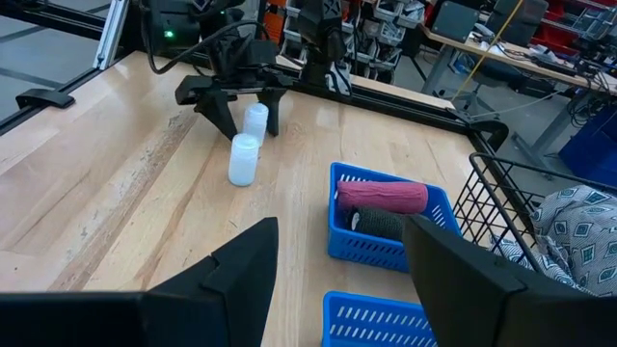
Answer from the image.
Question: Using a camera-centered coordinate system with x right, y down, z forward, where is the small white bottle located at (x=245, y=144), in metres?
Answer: (-0.081, -0.038, 0.379)

